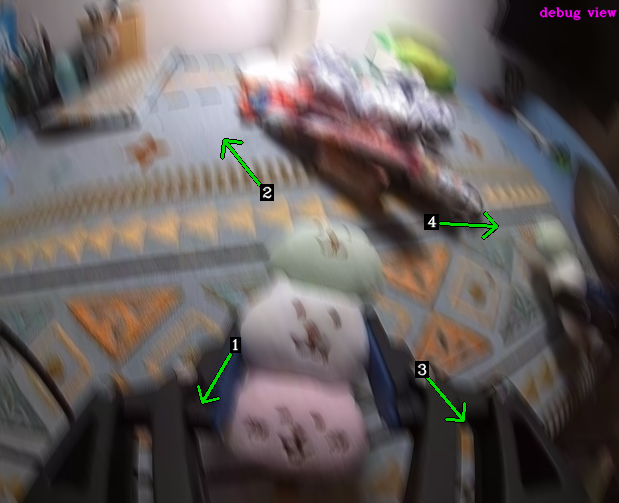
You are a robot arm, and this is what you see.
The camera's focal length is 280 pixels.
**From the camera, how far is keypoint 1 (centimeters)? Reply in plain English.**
The photo places keypoint 1 at a depth of 6.7 centimeters.

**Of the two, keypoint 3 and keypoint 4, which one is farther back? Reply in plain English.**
Of keypoint 3 and keypoint 4, the one farther from the camera is keypoint 4.

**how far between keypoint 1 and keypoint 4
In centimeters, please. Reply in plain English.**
A straight line from keypoint 1 to keypoint 4 would be 28.6 centimeters long.

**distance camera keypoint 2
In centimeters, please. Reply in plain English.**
The camera sees keypoint 2 at a depth of 24.0 centimeters.

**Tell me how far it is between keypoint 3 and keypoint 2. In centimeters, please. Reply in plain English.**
As the crow flies, keypoint 3 to keypoint 2 is 26.4 centimeters.

